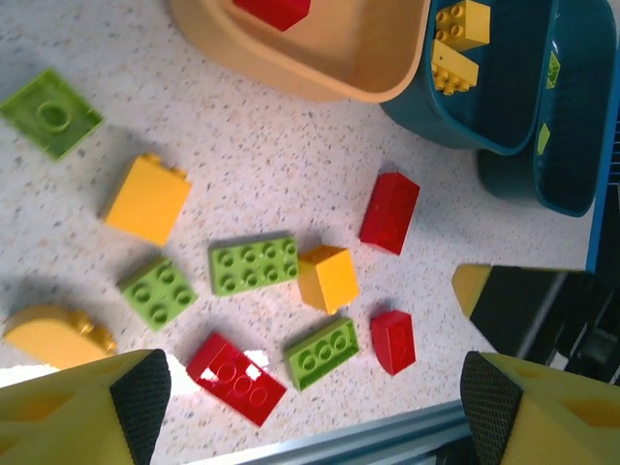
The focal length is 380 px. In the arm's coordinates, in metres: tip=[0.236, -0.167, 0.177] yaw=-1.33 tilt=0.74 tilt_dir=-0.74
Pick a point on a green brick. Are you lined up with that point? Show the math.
Green brick: pixel (46, 110)
Going straight down, the gripper lands at: (157, 275)
Error right in the image: about -0.047 m
Error up in the image: about 0.084 m
Image right, in the arm's axes = (cos(yaw), sin(yaw)) = (cos(-1.33), sin(-1.33)) = (0.238, -0.971)
Image up, in the arm's axes = (-sin(yaw), cos(yaw)) = (0.971, 0.238)
Move = error right * image right + error up * image up = -0.047 * (0.238, -0.971) + 0.084 * (0.971, 0.238) = (0.070, 0.066) m
Goal = tip + move = (0.236, -0.167) + (0.070, 0.066) = (0.306, -0.101) m
Length of the move = sqrt(0.070^2 + 0.066^2) = 0.096 m
Lined up (within 0.02 m)? 0.096 >= 0.02, so no
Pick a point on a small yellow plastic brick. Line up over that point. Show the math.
Small yellow plastic brick: pixel (463, 23)
Going straight down, the gripper lands at: (157, 275)
Error right in the image: about 0.258 m
Error up in the image: about 0.195 m
Image right, in the arm's axes = (cos(yaw), sin(yaw)) = (cos(-1.33), sin(-1.33)) = (0.238, -0.971)
Image up, in the arm's axes = (-sin(yaw), cos(yaw)) = (0.971, 0.238)
Move = error right * image right + error up * image up = 0.258 * (0.238, -0.971) + 0.195 * (0.971, 0.238) = (0.251, -0.204) m
Goal = tip + move = (0.236, -0.167) + (0.251, -0.204) = (0.487, -0.371) m
Length of the move = sqrt(0.251^2 + (-0.204)^2) = 0.323 m
Lined up before the move (within 0.02 m)? 0.323 >= 0.02, so no
